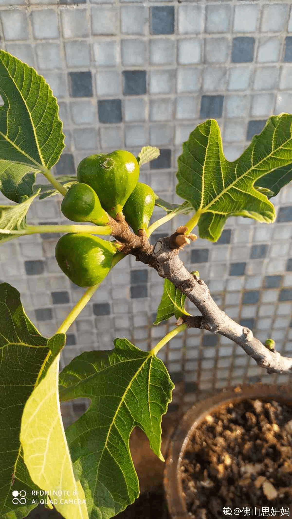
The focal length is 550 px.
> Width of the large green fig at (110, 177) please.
3.5 cm
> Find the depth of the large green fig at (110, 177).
33.3 cm
